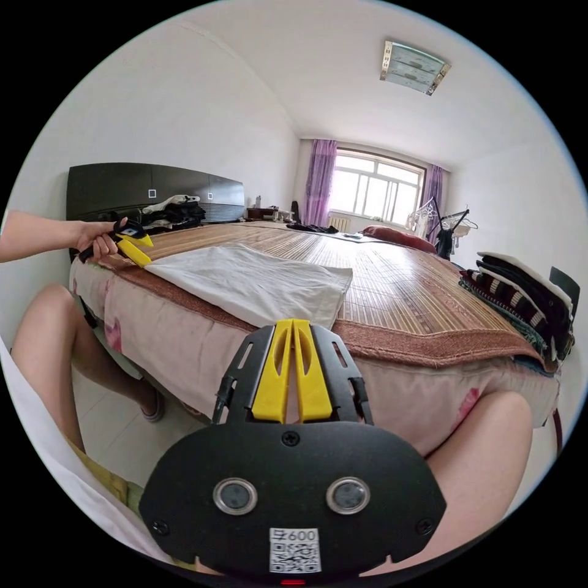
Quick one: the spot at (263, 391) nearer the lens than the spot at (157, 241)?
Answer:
yes
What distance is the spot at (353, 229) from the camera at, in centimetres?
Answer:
463.1 centimetres
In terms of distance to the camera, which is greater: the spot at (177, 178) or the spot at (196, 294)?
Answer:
the spot at (177, 178)
